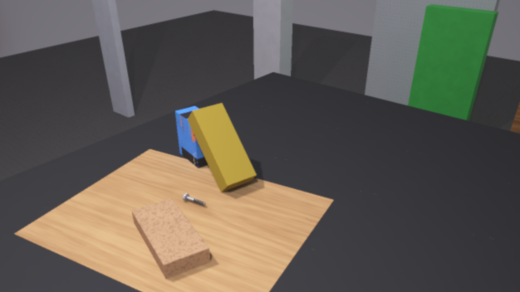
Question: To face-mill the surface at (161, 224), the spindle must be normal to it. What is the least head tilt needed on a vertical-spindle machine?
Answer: 0°

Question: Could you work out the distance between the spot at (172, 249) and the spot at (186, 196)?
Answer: 0.17 m

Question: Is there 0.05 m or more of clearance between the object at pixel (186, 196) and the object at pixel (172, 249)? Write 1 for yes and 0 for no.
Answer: 0

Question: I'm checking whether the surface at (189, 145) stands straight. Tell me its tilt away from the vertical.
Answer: 0°

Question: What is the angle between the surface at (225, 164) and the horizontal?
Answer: 43°

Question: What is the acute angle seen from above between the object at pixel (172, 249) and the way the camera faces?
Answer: 30°

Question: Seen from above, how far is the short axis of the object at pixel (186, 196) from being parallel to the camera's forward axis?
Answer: 31°

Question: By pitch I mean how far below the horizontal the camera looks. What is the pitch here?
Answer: 27°

